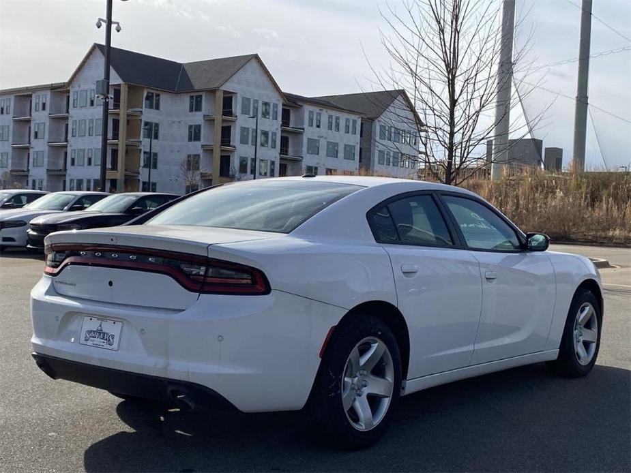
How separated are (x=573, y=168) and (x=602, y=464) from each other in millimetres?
28268

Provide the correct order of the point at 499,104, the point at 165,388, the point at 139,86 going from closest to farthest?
the point at 165,388 < the point at 499,104 < the point at 139,86

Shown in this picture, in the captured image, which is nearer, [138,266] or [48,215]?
[138,266]

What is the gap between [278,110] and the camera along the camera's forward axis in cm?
7725

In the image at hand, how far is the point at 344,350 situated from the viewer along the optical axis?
4109mm

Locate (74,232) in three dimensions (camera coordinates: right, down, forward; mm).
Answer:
(-1385, -22, 4340)

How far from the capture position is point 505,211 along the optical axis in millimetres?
30406

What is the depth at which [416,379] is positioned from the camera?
4727 millimetres

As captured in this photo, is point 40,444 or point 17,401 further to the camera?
point 17,401

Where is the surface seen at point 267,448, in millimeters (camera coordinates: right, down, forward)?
(-272, 1209, 4305)

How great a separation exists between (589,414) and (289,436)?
2.20 meters

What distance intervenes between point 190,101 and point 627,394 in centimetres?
7171

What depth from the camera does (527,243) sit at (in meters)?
5.94

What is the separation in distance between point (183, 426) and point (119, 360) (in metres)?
0.98

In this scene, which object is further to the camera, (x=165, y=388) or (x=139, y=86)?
(x=139, y=86)

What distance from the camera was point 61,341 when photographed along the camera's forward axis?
13.6 feet

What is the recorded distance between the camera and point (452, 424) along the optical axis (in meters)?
4.91

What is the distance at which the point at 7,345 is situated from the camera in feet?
22.5

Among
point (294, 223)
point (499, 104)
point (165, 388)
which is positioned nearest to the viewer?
point (165, 388)

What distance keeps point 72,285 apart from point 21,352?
2723mm

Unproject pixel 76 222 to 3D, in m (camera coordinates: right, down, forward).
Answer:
(-4.76, -0.28, 15.10)

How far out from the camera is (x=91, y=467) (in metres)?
3.91

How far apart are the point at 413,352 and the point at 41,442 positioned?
2.22 meters
